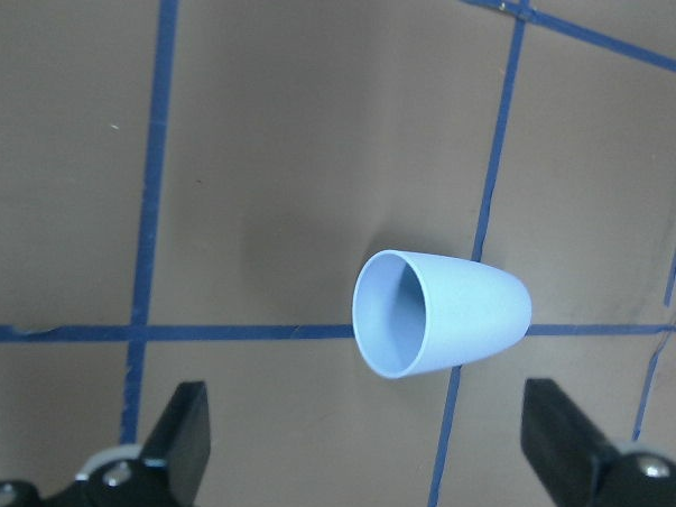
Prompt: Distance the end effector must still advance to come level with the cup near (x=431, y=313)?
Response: 0.139 meters

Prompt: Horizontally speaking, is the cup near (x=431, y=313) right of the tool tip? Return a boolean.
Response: true

